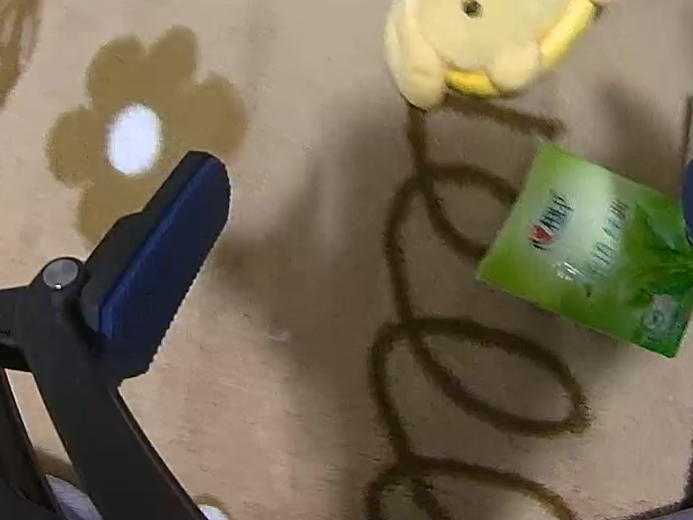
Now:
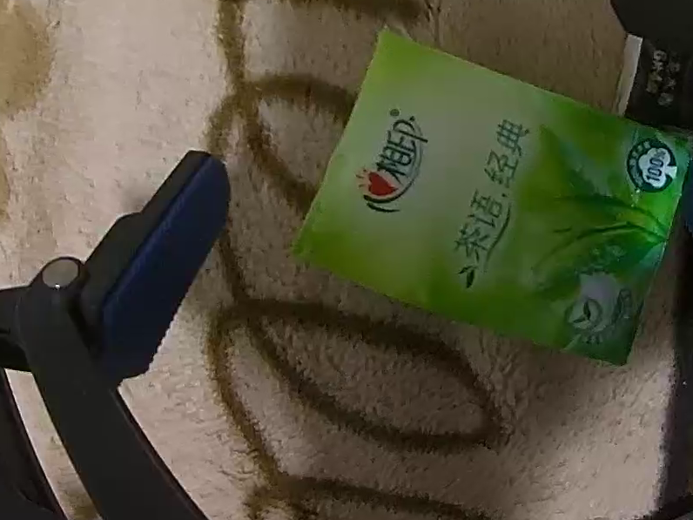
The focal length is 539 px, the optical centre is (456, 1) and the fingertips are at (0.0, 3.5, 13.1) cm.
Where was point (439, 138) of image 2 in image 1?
[578, 208]
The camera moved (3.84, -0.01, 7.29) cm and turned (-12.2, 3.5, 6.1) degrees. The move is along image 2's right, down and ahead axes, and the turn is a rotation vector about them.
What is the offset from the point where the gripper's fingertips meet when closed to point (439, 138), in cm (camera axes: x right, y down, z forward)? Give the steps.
In image 1: (578, 208)
Lens distortion: too large to triangulate
Estimated depth ≈ 10.3 cm
Right of the camera = (x - centre x) × depth / focal length = (439 - 456) × 10.3 / 539 = -0.3 cm
Down from the camera = (y - centre y) × depth / focal length = (138 - 1) × 10.3 / 539 = 2.6 cm
From the fingertips = (right, down, depth) - fingertips = (-0.3, 2.6, 10.3) - (0.0, 3.5, 13.1) = (-0.3, -0.9, -2.8) cm
If I closed now, would that point be between the fingertips? maybe
